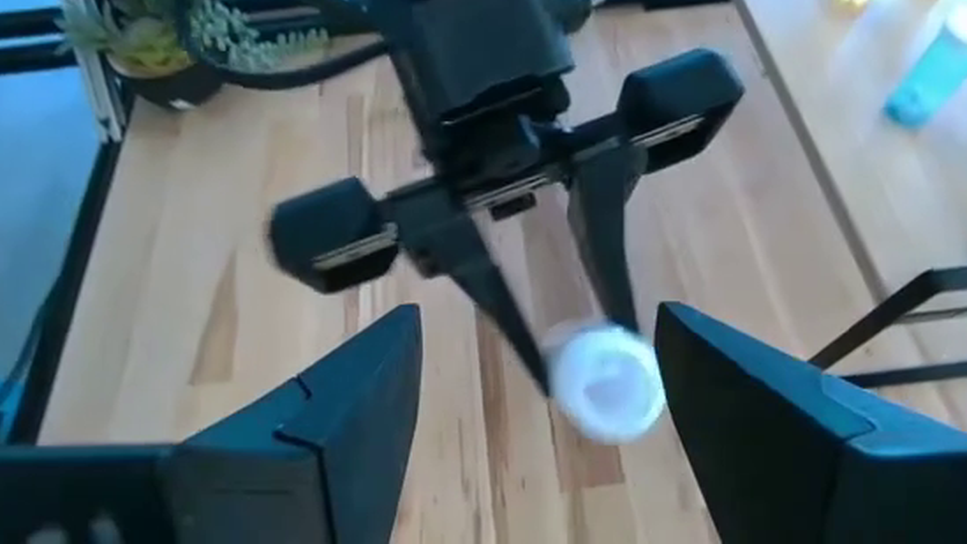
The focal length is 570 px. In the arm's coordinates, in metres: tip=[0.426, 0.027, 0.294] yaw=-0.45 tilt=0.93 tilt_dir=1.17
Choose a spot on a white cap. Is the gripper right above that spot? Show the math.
White cap: at (606, 382)
Where the gripper would land: (541, 512)
Error right in the picture ≈ 0.021 m
Error up in the picture ≈ 0.017 m
Picture right, in the arm's axes = (cos(yaw), sin(yaw)) = (cos(-0.45), sin(-0.45)) = (0.900, -0.435)
Picture up, in the arm's axes = (-sin(yaw), cos(yaw)) = (0.435, 0.900)
Move = error right × picture right + error up × picture up = 0.021 × (0.900, -0.435) + 0.017 × (0.435, 0.900) = (0.026, 0.006) m
New position = tip + move = (0.426, 0.027) + (0.026, 0.006) = (0.452, 0.033) m
Length of the move = √(0.026² + 0.006²) = 0.027 m
Lined up (within 0.02 m)? 0.027 ≥ 0.02, so no
